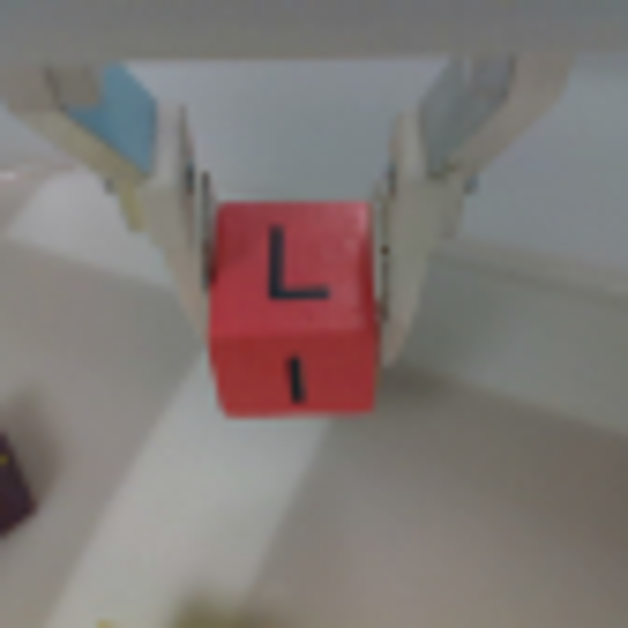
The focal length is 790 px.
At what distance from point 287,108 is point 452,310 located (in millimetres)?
84

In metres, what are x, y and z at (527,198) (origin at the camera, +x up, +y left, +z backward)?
(0.036, -0.063, -0.243)

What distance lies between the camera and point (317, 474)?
0.214 metres

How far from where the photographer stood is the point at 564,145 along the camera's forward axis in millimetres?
235

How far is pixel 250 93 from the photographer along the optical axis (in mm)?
255

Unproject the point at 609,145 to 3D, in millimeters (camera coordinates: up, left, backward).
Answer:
(49, -83, -230)

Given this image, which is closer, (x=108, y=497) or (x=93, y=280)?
(x=108, y=497)

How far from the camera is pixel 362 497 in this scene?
0.682 feet

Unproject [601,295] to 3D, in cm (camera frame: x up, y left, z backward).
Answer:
(0.6, -8.0, -22.6)

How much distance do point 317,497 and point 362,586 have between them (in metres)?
0.027

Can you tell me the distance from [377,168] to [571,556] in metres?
0.130

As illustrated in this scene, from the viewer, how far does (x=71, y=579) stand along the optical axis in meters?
0.213

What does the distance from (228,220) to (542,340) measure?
3.77 inches

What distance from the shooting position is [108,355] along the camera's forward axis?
0.254 meters

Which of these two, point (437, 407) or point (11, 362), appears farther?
point (11, 362)

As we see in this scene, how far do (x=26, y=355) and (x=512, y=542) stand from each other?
0.165m

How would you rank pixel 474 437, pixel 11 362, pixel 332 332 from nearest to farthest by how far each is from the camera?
pixel 332 332 → pixel 474 437 → pixel 11 362

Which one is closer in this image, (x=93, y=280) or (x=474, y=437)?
(x=474, y=437)

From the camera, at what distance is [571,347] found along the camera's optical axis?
0.719ft

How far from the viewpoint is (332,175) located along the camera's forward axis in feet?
0.861

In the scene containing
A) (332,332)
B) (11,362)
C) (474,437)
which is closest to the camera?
(332,332)

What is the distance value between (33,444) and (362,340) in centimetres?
12.1

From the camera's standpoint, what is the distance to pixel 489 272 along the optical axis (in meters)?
0.239
